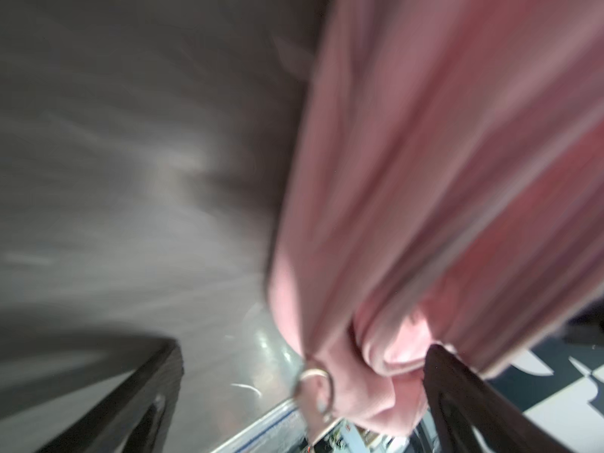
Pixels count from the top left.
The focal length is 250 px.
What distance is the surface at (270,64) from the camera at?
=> ~52 mm
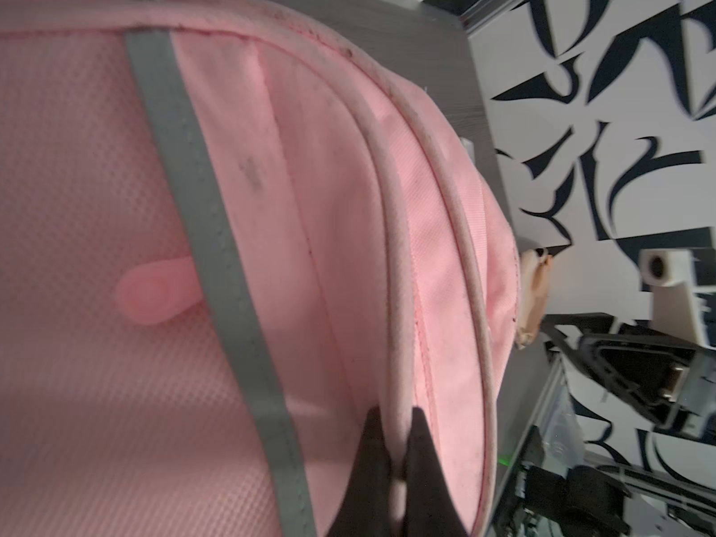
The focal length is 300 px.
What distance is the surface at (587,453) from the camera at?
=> ~732 mm
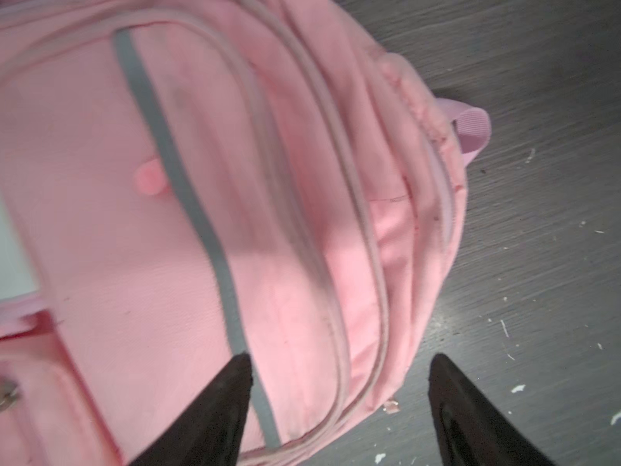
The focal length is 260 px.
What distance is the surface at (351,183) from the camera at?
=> ~133 mm
